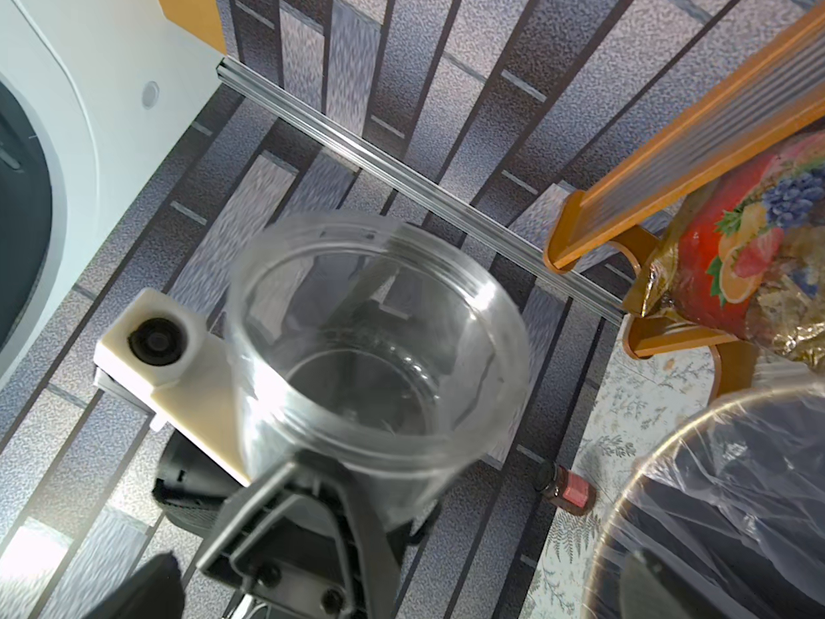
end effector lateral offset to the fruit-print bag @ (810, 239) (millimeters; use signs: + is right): 306
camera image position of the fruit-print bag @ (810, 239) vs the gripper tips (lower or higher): higher
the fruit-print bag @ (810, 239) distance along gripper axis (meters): 0.26
